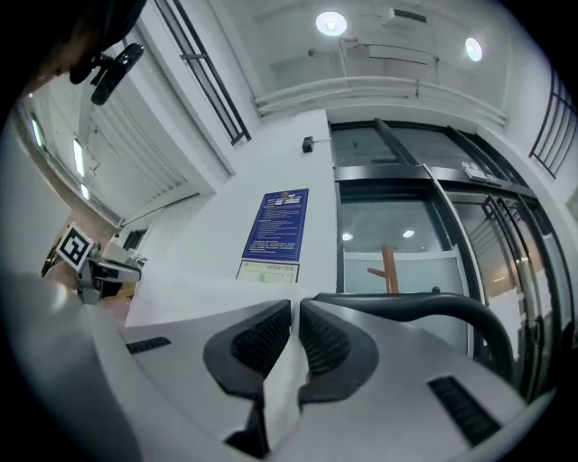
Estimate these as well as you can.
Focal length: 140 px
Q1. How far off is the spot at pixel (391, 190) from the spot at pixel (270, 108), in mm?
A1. 2789 mm

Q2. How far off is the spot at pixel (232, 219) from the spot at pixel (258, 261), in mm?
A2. 402 mm

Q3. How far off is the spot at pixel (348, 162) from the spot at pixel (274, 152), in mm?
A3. 1011 mm

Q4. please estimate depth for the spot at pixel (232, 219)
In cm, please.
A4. 85.1 cm

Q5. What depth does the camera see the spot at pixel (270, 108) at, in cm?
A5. 220.1 cm

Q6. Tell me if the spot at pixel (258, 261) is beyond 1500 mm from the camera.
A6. no

